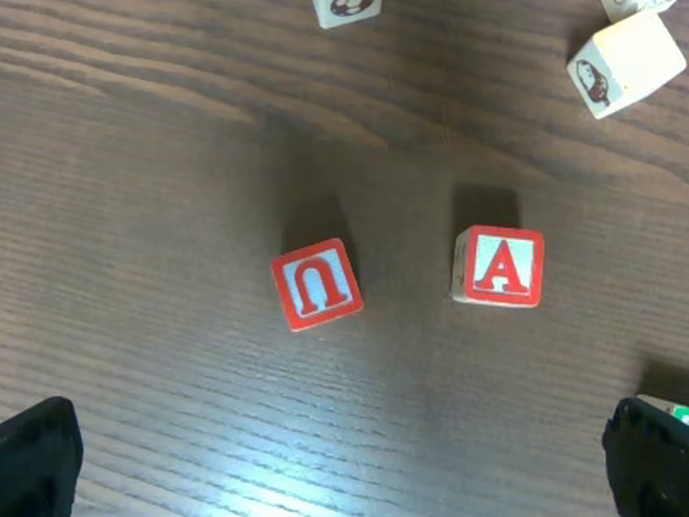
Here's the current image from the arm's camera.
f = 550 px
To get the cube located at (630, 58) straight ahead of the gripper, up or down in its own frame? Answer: up
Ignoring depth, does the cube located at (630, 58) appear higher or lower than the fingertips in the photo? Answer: higher
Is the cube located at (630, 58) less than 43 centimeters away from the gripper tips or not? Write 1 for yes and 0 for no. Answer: 1
